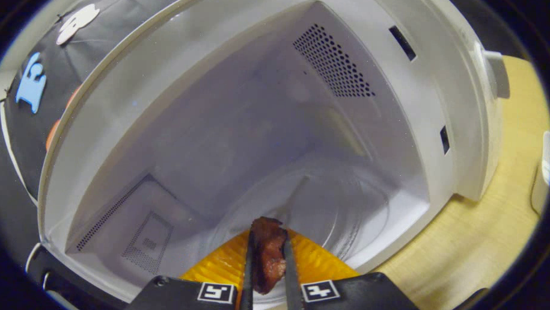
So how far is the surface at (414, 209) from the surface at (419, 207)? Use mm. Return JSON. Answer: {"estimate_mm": 6}
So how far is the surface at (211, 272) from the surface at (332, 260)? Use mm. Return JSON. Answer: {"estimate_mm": 63}
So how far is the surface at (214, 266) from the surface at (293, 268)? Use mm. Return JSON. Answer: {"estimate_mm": 41}
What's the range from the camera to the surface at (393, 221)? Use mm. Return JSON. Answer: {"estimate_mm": 156}
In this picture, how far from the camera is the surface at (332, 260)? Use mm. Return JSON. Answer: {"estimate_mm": 85}
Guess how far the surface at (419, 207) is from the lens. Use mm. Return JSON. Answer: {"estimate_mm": 143}
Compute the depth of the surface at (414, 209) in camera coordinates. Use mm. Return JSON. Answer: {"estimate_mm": 146}
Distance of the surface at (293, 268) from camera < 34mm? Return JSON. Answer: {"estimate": false}
